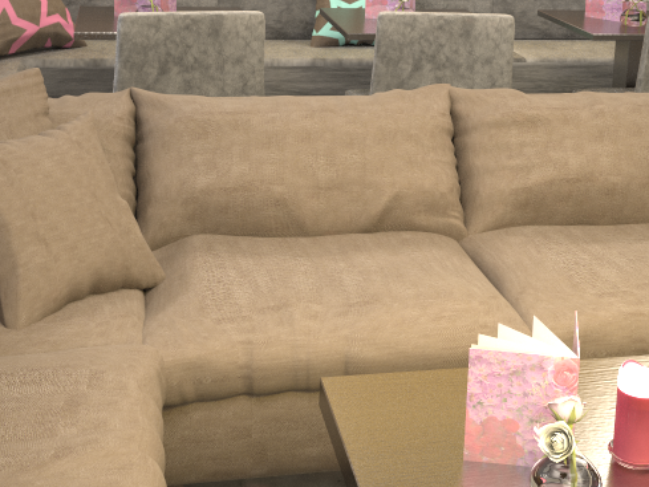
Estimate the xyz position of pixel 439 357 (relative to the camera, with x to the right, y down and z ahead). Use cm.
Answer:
(20, 19, 208)

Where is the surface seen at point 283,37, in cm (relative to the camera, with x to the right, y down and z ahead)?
(-16, -76, 435)

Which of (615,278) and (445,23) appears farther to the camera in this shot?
(445,23)

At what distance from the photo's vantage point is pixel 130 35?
2935 mm

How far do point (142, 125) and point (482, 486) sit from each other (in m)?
1.23

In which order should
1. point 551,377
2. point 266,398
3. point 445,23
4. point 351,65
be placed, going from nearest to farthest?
point 551,377 < point 266,398 < point 445,23 < point 351,65

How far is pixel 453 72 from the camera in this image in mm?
3152

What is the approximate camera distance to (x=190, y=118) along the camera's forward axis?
95.5 inches

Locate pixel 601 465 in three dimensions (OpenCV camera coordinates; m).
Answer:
(0.37, 0.29, 1.60)

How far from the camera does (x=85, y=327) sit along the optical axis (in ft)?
6.68

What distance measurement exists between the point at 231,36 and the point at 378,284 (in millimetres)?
1043

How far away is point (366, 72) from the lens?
4.04 meters

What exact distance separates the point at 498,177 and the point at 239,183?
560mm

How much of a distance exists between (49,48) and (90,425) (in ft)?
8.43

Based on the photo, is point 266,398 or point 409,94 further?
point 409,94

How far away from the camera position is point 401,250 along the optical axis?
7.94 feet

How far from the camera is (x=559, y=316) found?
6.97ft

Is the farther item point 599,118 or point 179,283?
point 599,118

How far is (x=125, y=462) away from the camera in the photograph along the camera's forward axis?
1.66 meters

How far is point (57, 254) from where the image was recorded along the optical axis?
2.07 metres

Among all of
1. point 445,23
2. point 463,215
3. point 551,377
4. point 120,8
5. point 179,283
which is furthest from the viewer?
point 120,8

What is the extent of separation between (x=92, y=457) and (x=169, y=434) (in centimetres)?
40

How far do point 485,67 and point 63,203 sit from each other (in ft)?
4.70
